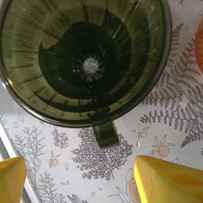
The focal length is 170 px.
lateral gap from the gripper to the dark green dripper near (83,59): right by 0.5 centimeters
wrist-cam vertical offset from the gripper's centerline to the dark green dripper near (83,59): up by 3.9 centimeters
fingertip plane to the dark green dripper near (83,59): 10.3 centimeters
